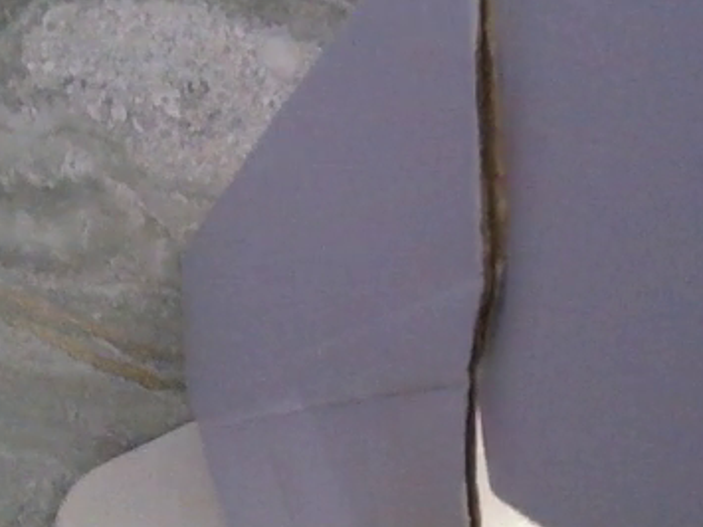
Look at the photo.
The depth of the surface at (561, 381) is 62 millimeters.
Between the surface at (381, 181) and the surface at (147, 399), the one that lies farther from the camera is the surface at (147, 399).
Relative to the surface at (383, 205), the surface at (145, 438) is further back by 97 millimeters.
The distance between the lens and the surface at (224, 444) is 162 millimeters.
